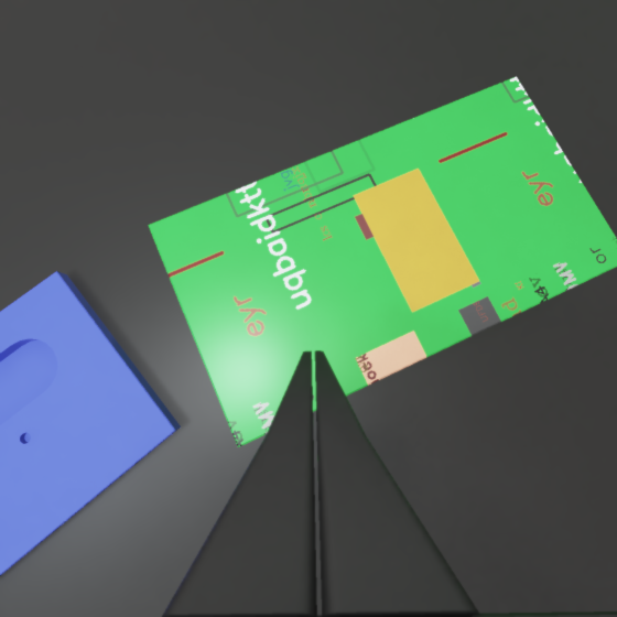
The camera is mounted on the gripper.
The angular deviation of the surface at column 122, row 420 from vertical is 90 degrees.
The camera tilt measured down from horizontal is 81 degrees.
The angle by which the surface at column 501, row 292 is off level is 0 degrees.
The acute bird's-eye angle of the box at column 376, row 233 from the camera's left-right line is 25 degrees.
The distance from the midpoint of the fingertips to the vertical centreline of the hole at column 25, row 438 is 6.8 inches.
